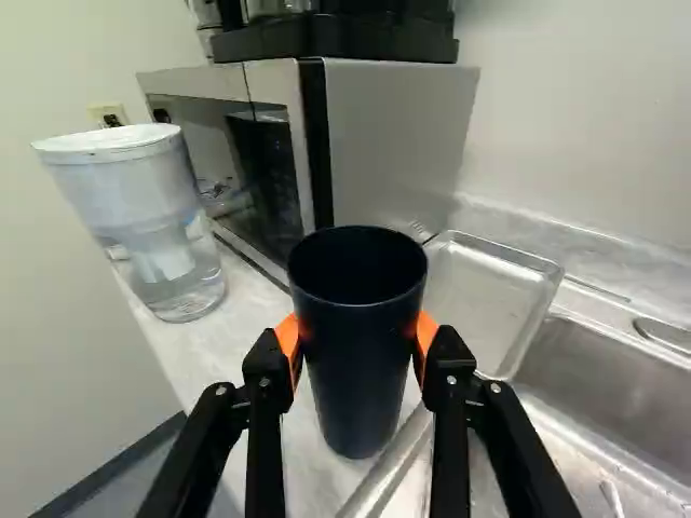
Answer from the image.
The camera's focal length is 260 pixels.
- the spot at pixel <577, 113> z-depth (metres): 0.406
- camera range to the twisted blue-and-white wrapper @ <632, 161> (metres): twisted blue-and-white wrapper not visible
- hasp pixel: not found
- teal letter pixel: not found
